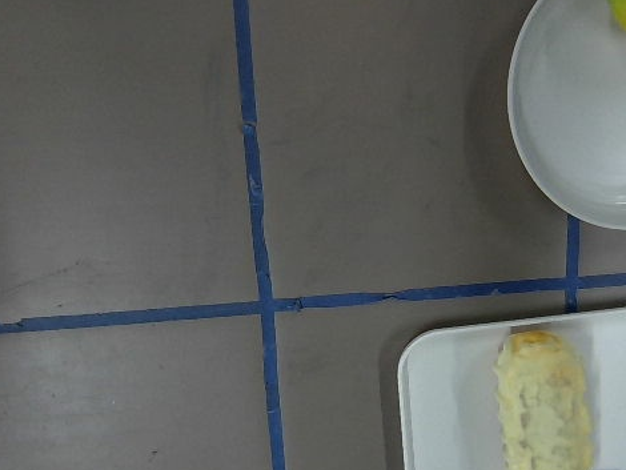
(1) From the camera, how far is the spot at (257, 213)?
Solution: Roughly 450 millimetres.
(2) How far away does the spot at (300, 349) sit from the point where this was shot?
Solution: About 469 millimetres from the camera.
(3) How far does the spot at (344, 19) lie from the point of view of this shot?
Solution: 429 millimetres, roughly.
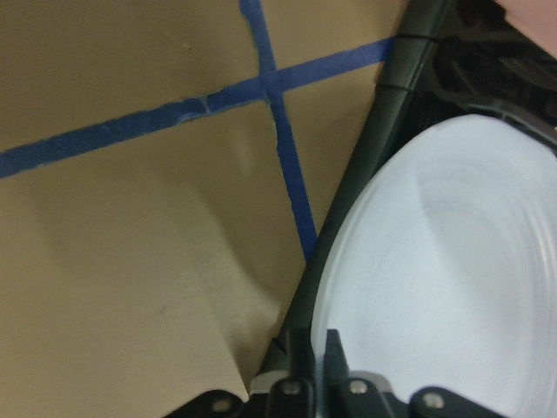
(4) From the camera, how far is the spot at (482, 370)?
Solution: Roughly 219 millimetres.
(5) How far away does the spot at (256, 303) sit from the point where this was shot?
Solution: About 220 millimetres from the camera.
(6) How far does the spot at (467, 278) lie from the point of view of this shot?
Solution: 210 millimetres, roughly.
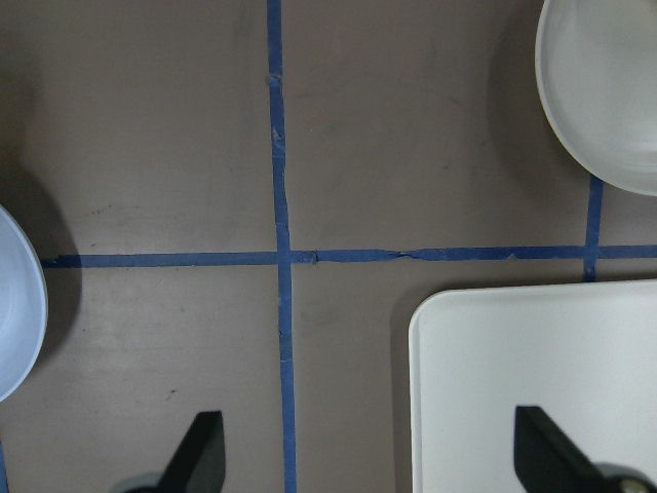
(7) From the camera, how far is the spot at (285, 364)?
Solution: Roughly 382 millimetres.
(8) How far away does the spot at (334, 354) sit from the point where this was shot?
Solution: About 380 millimetres from the camera.
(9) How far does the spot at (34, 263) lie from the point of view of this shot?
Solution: 339 millimetres, roughly.
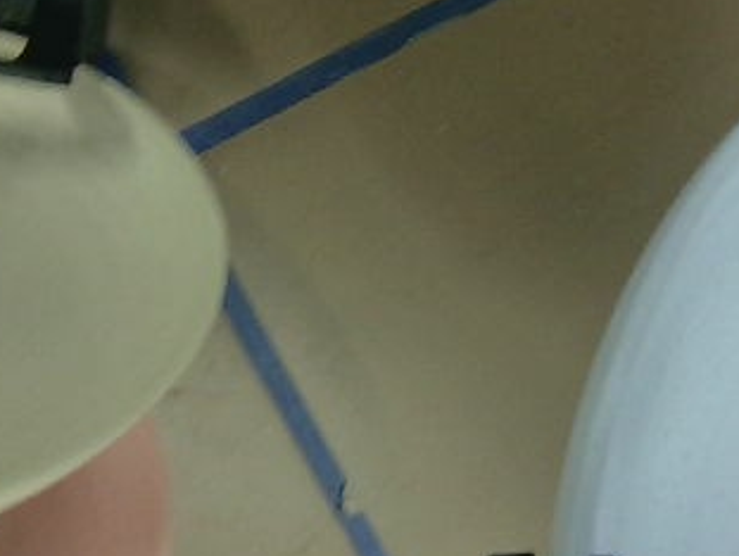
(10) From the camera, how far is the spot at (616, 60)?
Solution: Roughly 411 millimetres.
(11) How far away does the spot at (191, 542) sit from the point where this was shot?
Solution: About 428 millimetres from the camera.
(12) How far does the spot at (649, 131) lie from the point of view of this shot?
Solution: 423 millimetres, roughly.
